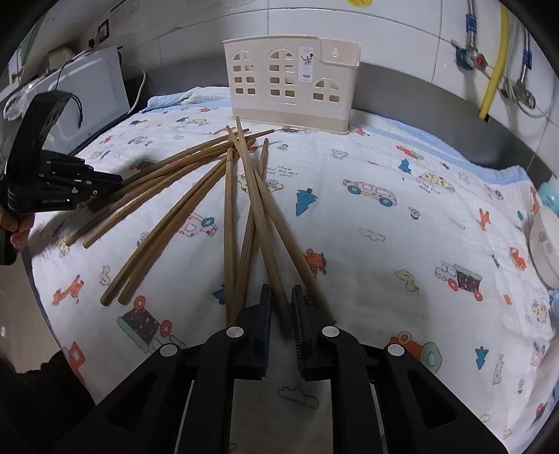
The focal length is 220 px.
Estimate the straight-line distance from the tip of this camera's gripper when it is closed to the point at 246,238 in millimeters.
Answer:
49

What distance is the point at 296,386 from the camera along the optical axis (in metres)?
0.09

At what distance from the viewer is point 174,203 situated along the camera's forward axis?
18.2 centimetres

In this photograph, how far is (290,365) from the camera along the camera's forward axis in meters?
0.10

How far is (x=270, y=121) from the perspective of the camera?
0.29 meters

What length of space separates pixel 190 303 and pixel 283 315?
59 millimetres

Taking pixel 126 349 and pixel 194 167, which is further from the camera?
pixel 194 167

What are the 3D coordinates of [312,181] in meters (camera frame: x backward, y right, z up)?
(-0.198, 0.032, 0.054)

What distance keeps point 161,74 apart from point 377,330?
0.68 metres

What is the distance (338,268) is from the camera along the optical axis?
140mm

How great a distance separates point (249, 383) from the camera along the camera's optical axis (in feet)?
0.31

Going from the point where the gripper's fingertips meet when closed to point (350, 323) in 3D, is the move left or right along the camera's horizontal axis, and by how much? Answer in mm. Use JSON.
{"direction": "right", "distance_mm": 41}

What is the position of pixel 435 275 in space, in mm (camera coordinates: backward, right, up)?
(-133, 121, -29)

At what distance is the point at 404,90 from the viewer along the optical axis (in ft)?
0.88

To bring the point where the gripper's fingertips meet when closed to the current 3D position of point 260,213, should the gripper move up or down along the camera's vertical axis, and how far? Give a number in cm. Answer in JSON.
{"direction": "up", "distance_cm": 5.5}

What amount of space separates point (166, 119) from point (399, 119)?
45.5cm

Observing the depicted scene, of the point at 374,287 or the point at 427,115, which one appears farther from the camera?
the point at 427,115

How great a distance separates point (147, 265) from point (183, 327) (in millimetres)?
59

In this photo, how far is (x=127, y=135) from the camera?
320mm

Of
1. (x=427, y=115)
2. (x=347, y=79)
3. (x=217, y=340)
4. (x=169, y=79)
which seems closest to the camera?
(x=217, y=340)

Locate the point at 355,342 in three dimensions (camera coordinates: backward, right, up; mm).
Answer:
(-68, 28, -38)

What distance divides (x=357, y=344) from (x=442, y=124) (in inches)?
17.12

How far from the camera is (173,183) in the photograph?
0.667 ft

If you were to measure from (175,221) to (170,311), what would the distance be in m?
0.08

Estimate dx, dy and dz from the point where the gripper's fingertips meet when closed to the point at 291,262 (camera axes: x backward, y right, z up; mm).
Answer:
(-14, 8, 20)

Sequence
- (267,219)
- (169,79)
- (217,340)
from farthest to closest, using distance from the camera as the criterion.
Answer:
(169,79) → (267,219) → (217,340)
